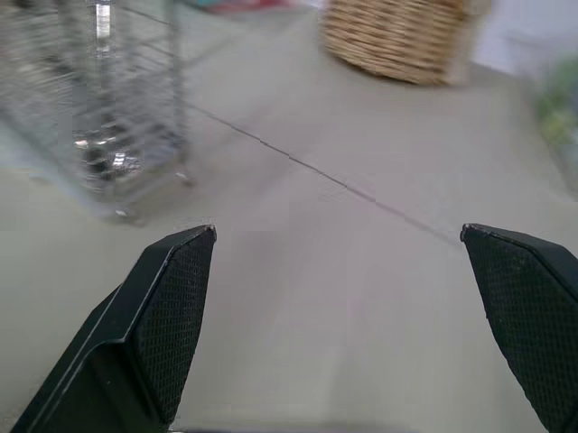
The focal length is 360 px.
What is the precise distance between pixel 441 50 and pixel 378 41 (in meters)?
0.078

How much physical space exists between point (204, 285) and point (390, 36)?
42.4 centimetres

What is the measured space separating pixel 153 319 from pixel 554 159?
0.422m

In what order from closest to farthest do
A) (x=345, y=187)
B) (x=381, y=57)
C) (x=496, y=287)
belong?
1. (x=496, y=287)
2. (x=345, y=187)
3. (x=381, y=57)

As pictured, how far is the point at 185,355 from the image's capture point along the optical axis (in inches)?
3.02

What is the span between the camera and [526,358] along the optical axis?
0.074 m

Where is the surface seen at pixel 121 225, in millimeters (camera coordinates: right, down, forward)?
(-110, 6, 241)

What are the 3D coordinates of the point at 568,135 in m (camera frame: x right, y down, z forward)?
(0.274, -0.077, 0.338)

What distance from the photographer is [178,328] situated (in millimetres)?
73

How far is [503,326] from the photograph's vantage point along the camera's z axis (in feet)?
0.268

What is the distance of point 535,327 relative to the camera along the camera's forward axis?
0.232 feet

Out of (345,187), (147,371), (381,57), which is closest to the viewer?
(147,371)

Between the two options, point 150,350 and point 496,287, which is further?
point 496,287

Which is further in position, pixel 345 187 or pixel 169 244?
pixel 345 187

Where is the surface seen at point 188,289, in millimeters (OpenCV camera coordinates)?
(-21, 17, 80)

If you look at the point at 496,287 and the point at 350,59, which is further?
the point at 350,59

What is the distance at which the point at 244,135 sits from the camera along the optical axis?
1.060ft

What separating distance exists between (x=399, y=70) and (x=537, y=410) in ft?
1.455

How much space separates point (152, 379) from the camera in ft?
0.203

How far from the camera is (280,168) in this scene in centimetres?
30.0

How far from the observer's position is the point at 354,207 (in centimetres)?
28.2

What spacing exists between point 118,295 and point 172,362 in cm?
1.7
